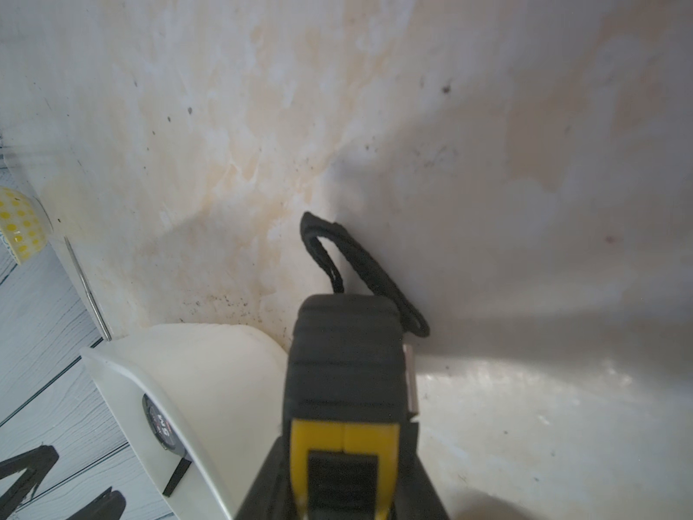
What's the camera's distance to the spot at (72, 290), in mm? Close to 561 millimeters.
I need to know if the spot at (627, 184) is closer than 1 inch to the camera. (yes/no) No
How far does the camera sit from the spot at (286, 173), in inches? The camera is 4.8 inches from the spot at (286, 173).
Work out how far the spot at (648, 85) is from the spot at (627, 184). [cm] About 1.7 centimeters apart.
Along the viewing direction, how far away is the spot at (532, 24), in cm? It's about 6.5 centimeters away.
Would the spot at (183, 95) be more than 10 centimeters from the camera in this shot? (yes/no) Yes
